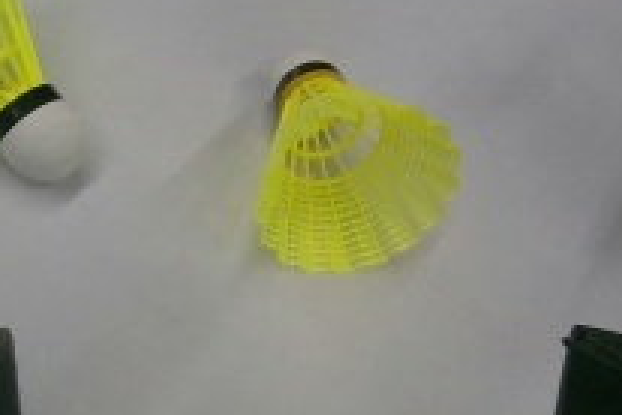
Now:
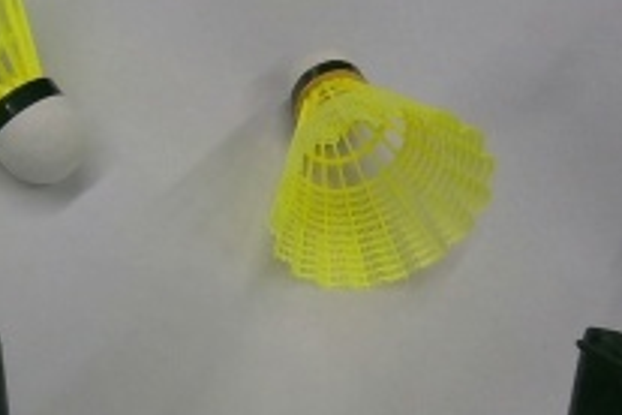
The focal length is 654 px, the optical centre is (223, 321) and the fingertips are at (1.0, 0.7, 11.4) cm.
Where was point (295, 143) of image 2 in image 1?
[280, 139]
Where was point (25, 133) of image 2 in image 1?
[30, 136]
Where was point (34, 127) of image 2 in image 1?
[38, 131]
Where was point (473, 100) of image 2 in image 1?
[447, 95]
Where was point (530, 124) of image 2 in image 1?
[501, 117]
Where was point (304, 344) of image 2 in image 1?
[292, 326]
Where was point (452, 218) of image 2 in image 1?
[425, 205]
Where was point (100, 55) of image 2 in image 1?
[97, 61]
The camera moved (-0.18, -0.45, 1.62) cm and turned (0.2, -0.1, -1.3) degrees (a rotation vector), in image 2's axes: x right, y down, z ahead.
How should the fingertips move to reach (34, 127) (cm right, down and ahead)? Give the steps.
Match in image 1: (38, 131)
Lens distortion: small
Without the rotation = (38, 131) rotated by (-0.2, 0.1, 1.3) degrees = (44, 129)
Parallax in x = 44 - 34 = 10 px
Pixels from centre = 44 - 223 = -179 px
Depth = (focal length * move right - pixels from centre * move ahead) / parallax = (654 * (-0.18) - (-179) * 1.62) / 10 = (-117.72 - (-289.98)) / 10 = 172.26 / 10 = 17.2 cm
Right of the camera = (x - centre x) * depth / focal length = (34 - 223) * 17.2 / 654 = -5.0 cm
Down from the camera = (y - centre y) * depth / focal length = (127 - 321) * 17.2 / 654 = -5.1 cm
From the fingertips = (right, down, depth) - fingertips = (-5.0, -5.1, 17.2) - (1.0, 0.7, 11.4) = (-6.0, -5.8, 5.8) cm
Between the fingers? no
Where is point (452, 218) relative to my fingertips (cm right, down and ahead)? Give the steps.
Match in image 1: (425, 205)
Lens distortion: small
Without the rotation = (425, 205) rotated by (-0.2, 0.1, 1.3) degrees = (429, 212)
Parallax in x = 429 - 452 = -23 px
Pixels from centre = 429 - 223 = 206 px
Depth = (focal length * move right - pixels from centre * move ahead) / parallax = (654 * (-0.18) - 206 * 1.62) / (-23) = (-117.72 - 333.72) / (-23) = -451.44 / (-23) = 19.6 cm
Right of the camera = (x - centre x) * depth / focal length = (452 - 223) * 19.6 / 654 = 6.9 cm
Down from the camera = (y - centre y) * depth / focal length = (218 - 321) * 19.6 / 654 = -3.1 cm
From the fingertips = (right, down, depth) - fingertips = (6.9, -3.1, 19.6) - (1.0, 0.7, 11.4) = (5.9, -3.8, 8.2) cm
Between the fingers? no
